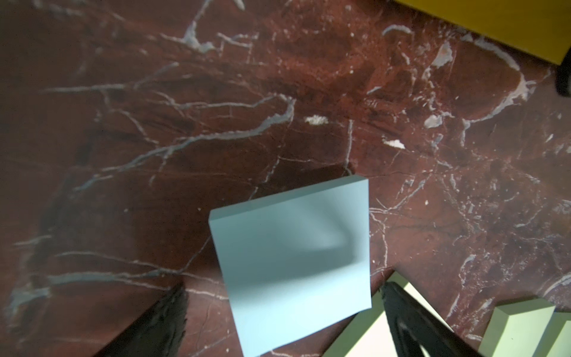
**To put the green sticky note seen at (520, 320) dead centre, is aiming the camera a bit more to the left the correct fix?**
No

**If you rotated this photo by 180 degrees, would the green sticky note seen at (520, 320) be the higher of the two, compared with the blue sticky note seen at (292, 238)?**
Yes

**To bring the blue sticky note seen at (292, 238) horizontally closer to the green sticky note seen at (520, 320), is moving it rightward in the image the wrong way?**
No

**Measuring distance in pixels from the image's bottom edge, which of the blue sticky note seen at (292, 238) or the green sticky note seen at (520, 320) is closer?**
The green sticky note

